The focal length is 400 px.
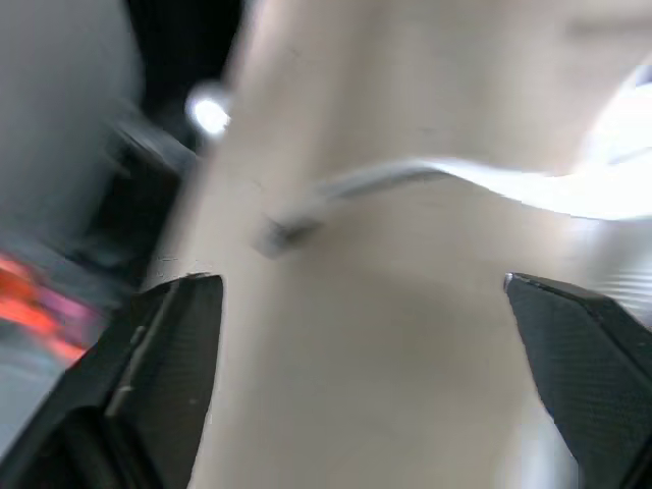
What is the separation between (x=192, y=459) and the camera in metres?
0.07

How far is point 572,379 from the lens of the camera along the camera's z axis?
7.4cm

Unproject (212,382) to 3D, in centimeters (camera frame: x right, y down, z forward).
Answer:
(-2.5, 3.0, 8.6)

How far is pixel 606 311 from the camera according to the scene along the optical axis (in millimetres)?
71

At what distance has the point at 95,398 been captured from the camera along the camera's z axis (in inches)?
2.21

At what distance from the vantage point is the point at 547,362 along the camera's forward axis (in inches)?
3.29

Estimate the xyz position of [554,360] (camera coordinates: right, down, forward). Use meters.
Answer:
(0.046, 0.024, 0.081)

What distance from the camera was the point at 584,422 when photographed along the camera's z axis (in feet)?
0.23

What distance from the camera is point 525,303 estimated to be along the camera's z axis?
3.71 inches

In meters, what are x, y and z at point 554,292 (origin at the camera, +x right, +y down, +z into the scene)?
(0.047, 0.010, 0.082)

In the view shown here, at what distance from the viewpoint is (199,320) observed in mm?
80

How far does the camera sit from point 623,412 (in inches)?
2.41
